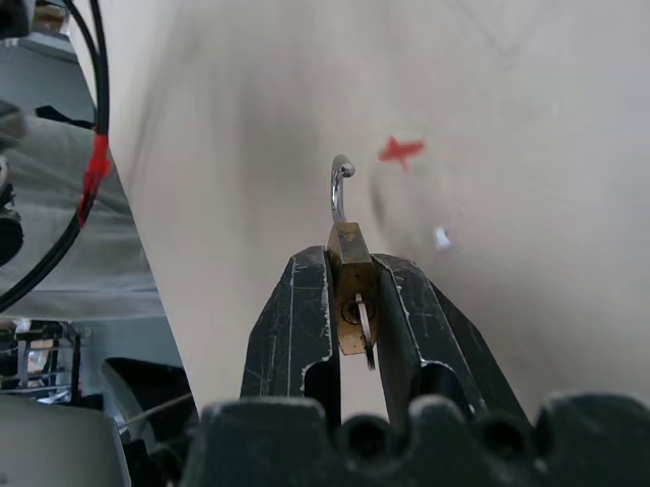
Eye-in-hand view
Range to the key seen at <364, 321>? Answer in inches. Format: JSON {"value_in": 3.5}
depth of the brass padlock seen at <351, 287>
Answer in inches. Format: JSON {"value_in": 3.6}
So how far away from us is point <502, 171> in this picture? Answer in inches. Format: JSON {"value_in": 4.0}
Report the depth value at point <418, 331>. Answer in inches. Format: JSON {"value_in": 2.7}
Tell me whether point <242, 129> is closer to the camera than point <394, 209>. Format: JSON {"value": false}
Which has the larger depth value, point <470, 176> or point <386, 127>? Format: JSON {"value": "point <386, 127>"}
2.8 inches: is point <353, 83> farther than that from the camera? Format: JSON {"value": true}
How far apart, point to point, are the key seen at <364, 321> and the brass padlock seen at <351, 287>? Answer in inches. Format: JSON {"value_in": 0.3}
